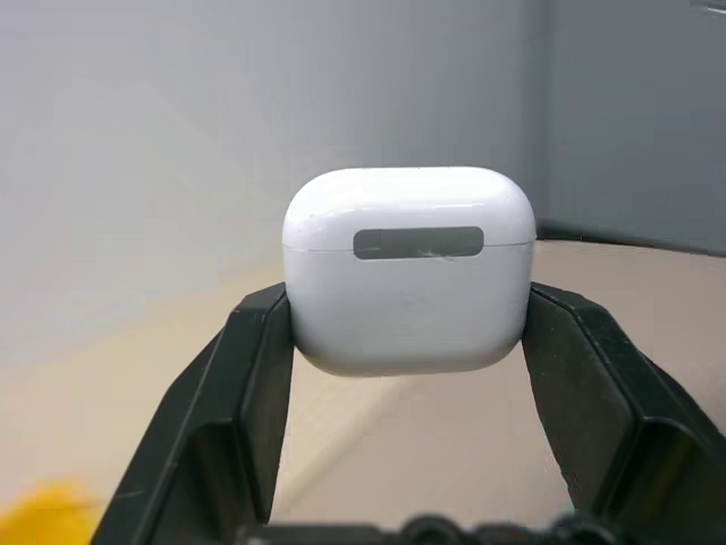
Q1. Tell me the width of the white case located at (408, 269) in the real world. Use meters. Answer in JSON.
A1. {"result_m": 0.048}

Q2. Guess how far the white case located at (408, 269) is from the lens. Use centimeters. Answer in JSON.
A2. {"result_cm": 8.5}

